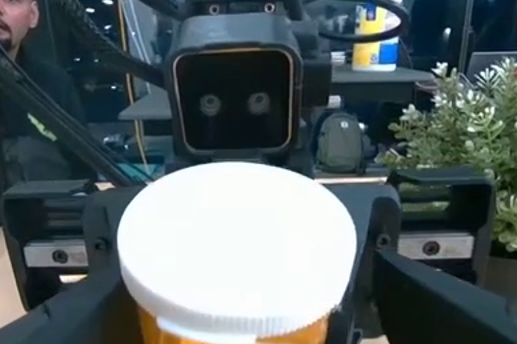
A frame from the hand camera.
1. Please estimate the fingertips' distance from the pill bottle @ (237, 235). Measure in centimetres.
3.3
